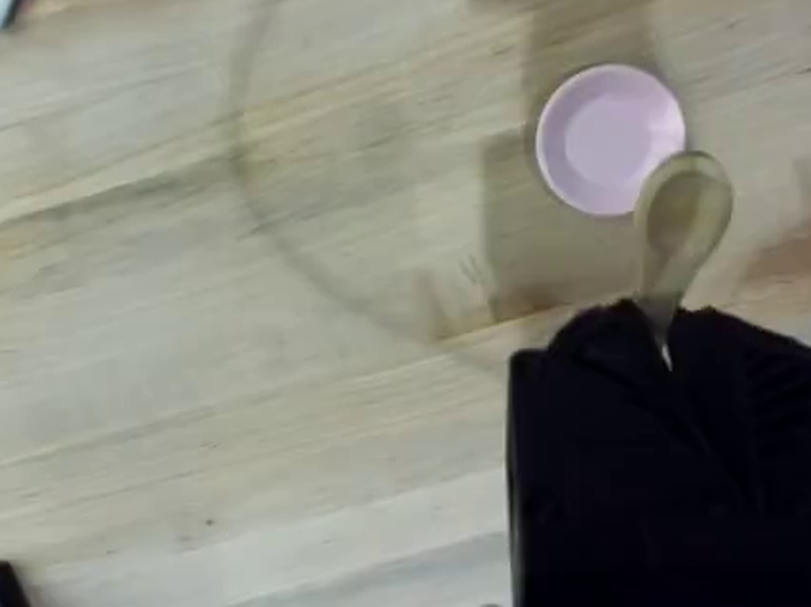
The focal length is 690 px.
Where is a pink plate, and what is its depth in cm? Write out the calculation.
Pixel: (610, 130)
Edge pixels: (556, 195), (654, 78)
Size in pixels = √((654 - 556)² + (195 - 78)²) = 153 px
Physical size ≈ 7.8 cm
Depth = focal length · physical size / size in pixels = 690 · 7.8 / 153 = 35.2 cm
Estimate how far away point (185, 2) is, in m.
0.35
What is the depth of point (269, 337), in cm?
40.2
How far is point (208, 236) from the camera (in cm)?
38.5
